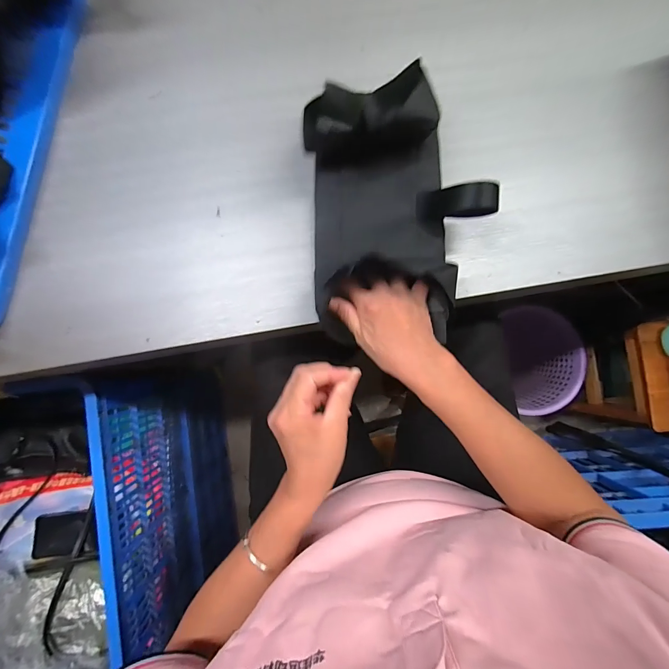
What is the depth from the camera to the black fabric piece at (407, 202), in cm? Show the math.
Edge pixels: (354, 90), (354, 344)
Actual span across the view ≈ 25.7 cm
Span in the image = 344 - 90 = 254 px
Focal length ≈ 340 px
Distance = focal length × actual span / span in the image = 340 × 25.7 / 254 = 34.4 cm
